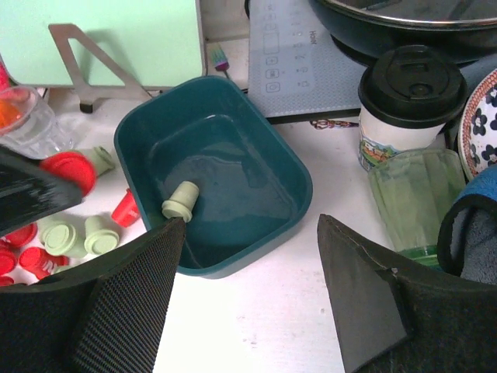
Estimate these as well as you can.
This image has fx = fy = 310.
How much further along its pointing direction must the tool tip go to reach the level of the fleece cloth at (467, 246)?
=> 2.6 centimetres
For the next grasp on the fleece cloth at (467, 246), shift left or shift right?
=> right
